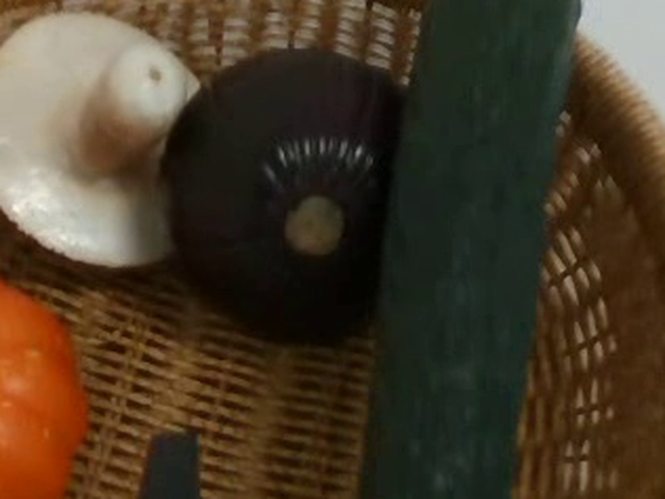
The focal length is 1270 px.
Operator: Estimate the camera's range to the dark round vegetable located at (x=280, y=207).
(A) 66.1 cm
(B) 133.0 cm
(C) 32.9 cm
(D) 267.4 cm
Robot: (C) 32.9 cm
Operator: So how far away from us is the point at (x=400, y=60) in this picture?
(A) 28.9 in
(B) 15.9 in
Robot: (B) 15.9 in
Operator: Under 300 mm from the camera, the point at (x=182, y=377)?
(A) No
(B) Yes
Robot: (A) No
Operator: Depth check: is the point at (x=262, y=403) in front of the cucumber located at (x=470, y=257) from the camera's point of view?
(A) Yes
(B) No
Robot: (B) No
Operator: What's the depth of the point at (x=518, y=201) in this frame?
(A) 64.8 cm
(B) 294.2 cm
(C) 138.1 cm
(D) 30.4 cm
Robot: (D) 30.4 cm
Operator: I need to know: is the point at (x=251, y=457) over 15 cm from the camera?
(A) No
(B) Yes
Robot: (B) Yes
